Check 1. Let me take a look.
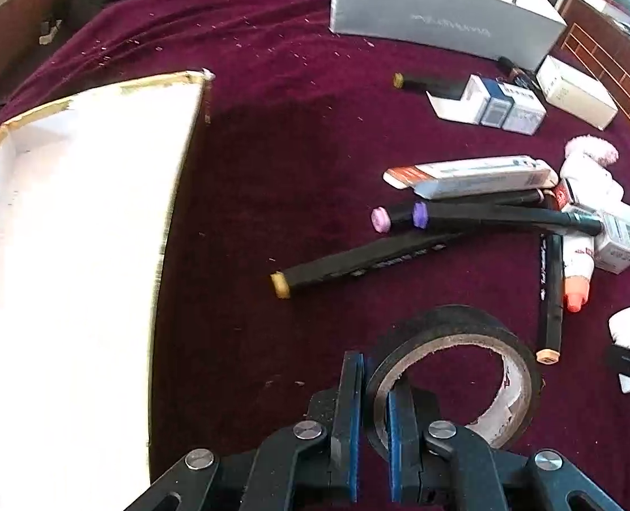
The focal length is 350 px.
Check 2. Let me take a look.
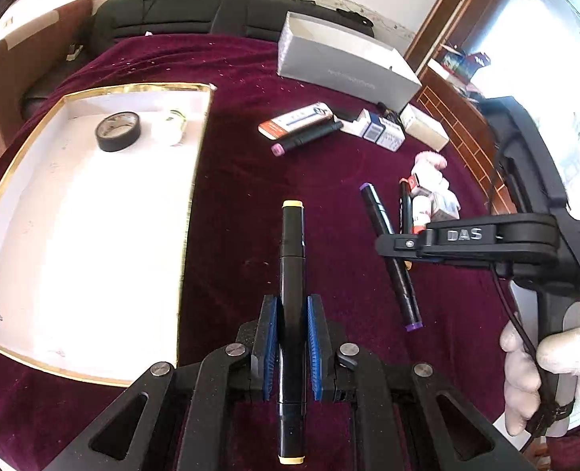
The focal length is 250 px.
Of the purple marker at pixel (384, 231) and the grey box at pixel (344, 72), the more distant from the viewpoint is the grey box.
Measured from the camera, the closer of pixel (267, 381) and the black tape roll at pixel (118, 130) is pixel (267, 381).
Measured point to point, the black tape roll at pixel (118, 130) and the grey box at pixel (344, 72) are 0.40 m apart.
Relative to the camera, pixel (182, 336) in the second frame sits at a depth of 0.15 m.
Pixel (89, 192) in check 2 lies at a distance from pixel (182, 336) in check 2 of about 0.17 m.
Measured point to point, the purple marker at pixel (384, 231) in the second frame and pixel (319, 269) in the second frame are 0.07 m apart.
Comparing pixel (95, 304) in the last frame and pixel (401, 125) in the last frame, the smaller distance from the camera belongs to pixel (95, 304) in the last frame.
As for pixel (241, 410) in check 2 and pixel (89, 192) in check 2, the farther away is pixel (89, 192) in check 2.
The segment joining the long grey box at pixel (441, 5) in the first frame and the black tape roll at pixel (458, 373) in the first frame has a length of 0.38 m.
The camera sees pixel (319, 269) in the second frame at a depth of 0.21 m.
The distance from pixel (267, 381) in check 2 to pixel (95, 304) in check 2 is 0.16 m.
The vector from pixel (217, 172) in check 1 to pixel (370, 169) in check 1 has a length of 0.11 m.
